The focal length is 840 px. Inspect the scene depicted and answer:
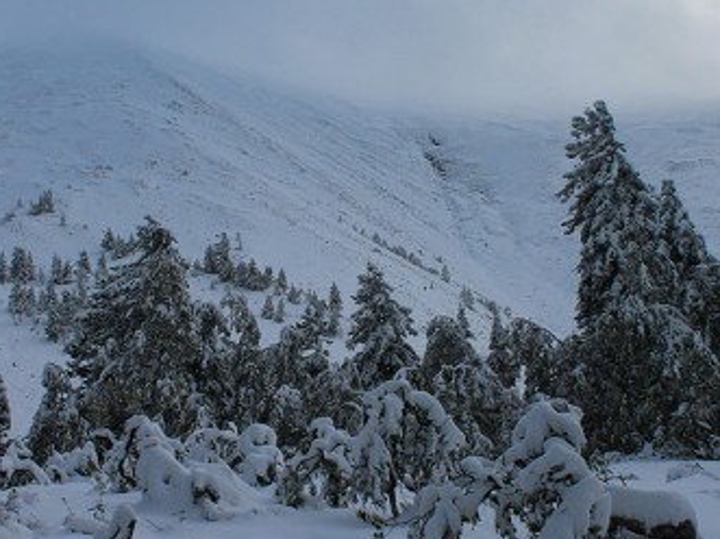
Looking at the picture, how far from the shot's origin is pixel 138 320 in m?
24.3

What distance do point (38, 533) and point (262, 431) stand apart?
5216 mm

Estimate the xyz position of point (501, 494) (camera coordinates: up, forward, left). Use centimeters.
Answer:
(-206, 781, -129)

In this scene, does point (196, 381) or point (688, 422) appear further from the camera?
point (196, 381)

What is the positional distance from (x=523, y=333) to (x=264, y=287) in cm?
4857

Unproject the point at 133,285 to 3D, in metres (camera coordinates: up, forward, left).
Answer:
(-0.46, 24.14, 6.50)

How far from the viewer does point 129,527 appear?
612 cm

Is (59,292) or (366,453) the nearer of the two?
(366,453)

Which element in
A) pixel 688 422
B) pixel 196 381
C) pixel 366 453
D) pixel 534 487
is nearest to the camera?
pixel 534 487

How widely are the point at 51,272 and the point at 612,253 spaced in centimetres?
6303

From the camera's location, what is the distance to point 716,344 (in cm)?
2533

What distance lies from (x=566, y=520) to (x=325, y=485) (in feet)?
15.9

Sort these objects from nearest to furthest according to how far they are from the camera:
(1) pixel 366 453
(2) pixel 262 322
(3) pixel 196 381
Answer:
(1) pixel 366 453 < (3) pixel 196 381 < (2) pixel 262 322

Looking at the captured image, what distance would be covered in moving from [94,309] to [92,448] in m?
12.7

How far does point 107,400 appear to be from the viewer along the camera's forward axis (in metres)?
24.2

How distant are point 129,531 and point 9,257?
7938 cm

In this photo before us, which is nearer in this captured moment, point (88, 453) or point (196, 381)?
point (88, 453)

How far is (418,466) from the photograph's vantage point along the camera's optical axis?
1066cm

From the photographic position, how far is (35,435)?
28711mm

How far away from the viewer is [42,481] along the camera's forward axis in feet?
44.3

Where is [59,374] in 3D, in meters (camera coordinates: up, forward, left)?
(-3.77, 30.35, 10.79)

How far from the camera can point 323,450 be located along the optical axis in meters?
11.1

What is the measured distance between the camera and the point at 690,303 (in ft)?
85.0
